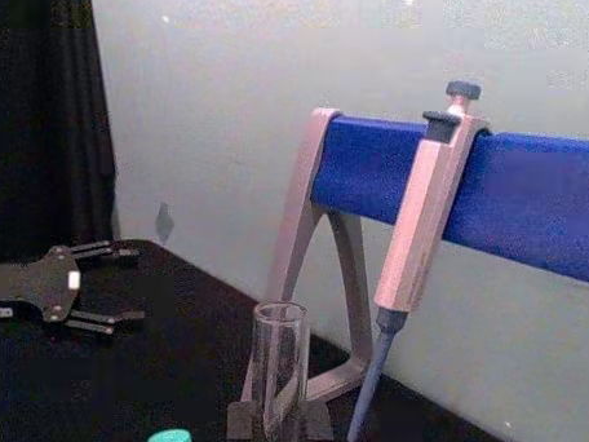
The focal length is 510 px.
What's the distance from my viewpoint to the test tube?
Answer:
13.6 cm
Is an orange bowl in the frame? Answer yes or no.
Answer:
no
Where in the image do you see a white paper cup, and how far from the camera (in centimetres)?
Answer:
I can't see the white paper cup here.
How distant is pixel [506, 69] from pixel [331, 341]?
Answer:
33.6 cm
